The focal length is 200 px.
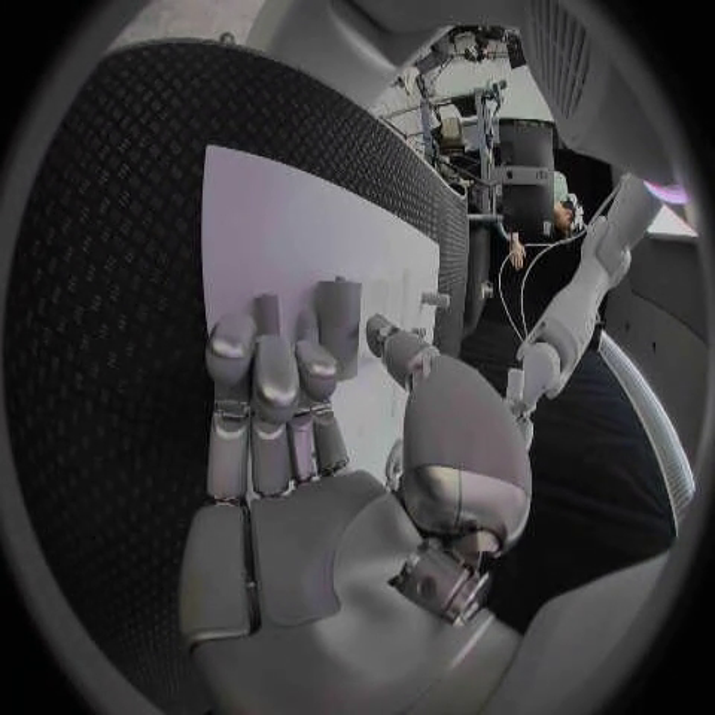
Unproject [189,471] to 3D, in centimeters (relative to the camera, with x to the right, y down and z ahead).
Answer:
(-10.3, 5.8, 9.5)

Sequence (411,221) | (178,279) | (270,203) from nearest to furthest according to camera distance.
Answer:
(178,279)
(270,203)
(411,221)

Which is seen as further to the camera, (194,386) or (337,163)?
(337,163)

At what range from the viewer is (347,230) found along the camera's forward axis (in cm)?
16.0

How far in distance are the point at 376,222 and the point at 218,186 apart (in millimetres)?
148

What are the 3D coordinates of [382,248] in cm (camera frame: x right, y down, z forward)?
(3.2, -9.3, 20.1)

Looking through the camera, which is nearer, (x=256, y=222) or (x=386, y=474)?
(x=256, y=222)

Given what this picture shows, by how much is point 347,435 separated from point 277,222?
0.175m

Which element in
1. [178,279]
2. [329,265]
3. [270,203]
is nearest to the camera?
[178,279]

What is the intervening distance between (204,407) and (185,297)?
5.3 cm

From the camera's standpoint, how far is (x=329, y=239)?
148mm

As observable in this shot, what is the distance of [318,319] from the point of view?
15.2 centimetres

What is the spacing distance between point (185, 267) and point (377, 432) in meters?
0.253

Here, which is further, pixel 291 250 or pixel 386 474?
pixel 386 474

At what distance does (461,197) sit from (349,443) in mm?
559

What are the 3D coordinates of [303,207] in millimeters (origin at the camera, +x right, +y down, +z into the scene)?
(-34, -84, 124)

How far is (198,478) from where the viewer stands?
0.100m

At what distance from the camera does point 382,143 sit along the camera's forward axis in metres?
0.178

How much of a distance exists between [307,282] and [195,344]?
82mm

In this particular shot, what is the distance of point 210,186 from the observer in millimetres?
77

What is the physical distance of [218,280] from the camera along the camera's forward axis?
93 millimetres

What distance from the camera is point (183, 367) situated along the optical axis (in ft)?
0.290

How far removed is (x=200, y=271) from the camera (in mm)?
87
